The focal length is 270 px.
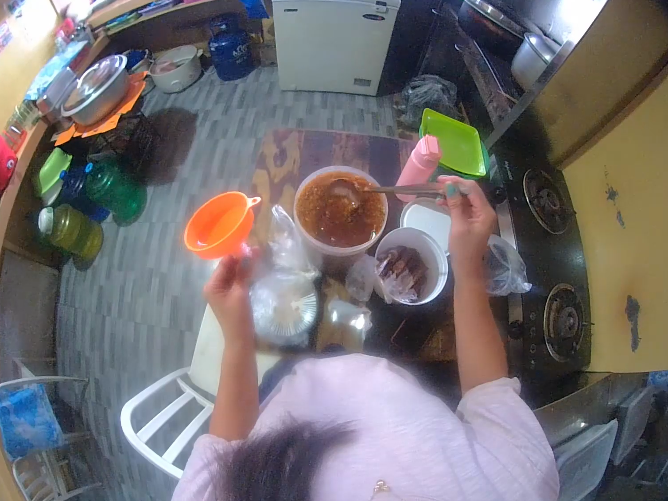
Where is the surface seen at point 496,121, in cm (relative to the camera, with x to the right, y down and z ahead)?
(58.1, -46.1, 76.5)

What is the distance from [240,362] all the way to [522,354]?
66.7 centimetres

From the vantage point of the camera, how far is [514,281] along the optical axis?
0.546 metres

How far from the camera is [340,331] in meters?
0.603

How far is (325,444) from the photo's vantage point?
0.682ft

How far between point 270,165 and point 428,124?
462mm

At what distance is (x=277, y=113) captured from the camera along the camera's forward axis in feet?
5.437

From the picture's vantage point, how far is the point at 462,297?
0.327m

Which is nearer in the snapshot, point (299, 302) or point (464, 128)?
point (299, 302)

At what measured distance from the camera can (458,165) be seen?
2.107ft

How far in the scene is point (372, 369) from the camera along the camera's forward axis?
0.377 meters

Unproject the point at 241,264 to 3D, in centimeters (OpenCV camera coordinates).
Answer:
(-11.5, 1.7, 32.4)

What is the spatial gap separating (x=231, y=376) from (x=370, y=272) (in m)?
0.353

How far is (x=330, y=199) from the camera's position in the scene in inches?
18.91

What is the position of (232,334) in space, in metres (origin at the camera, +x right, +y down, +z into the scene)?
(-0.125, 0.104, 0.310)

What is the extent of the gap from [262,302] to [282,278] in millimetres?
68

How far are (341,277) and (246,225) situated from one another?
390mm

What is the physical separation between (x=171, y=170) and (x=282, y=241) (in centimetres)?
130.7

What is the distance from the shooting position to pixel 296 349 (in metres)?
0.580
